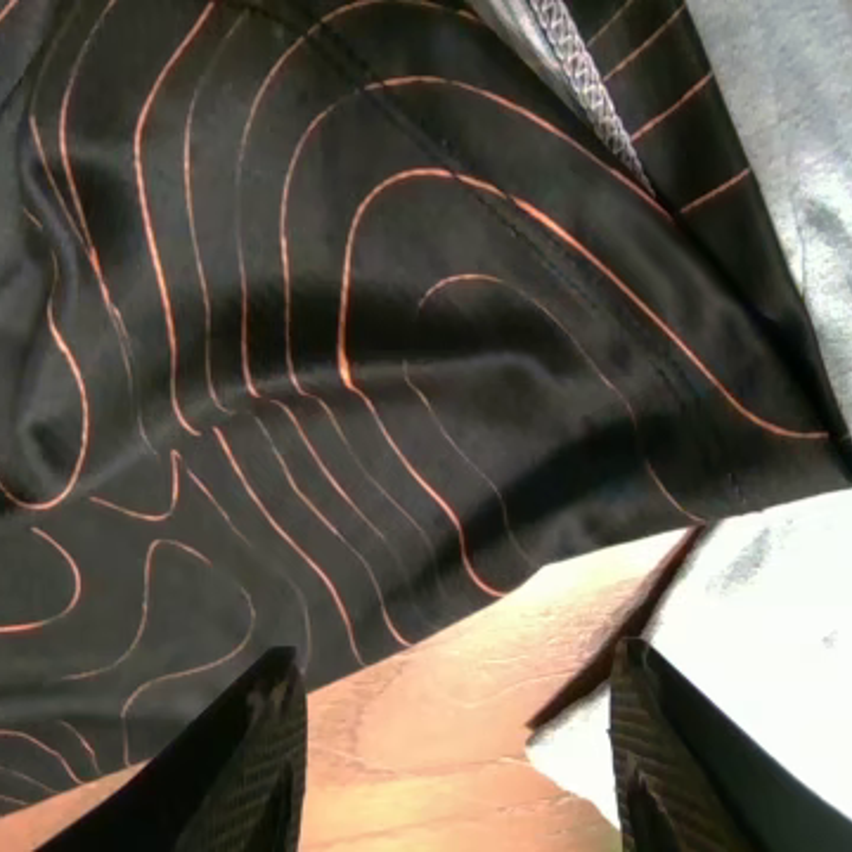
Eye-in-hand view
Q1. Should the hand be moved left or right to match up with the jersey @ [176, 356]?
A. left B. right
A1. A

Q2. Forward distance along the tool axis, fingertips to the jersey @ [176, 356]?
A. 3 inches B. 5 inches C. 11 inches
A2. A

